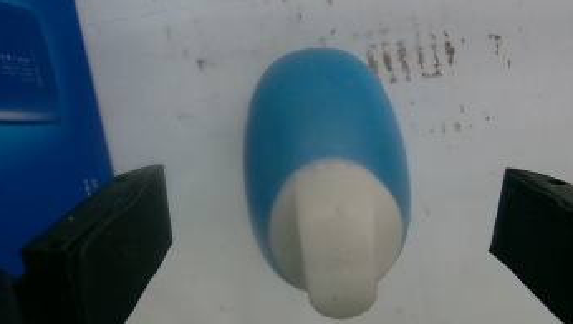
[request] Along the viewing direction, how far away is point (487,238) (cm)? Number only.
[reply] 28.0
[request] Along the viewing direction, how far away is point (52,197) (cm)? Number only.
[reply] 21.4
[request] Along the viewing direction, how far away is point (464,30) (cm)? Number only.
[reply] 25.2
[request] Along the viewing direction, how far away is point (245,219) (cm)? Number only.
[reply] 28.6
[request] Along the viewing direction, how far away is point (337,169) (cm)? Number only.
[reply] 8.7
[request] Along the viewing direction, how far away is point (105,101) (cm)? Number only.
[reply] 27.3
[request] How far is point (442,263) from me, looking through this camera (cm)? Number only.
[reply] 28.6
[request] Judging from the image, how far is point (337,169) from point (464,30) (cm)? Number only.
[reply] 22.3
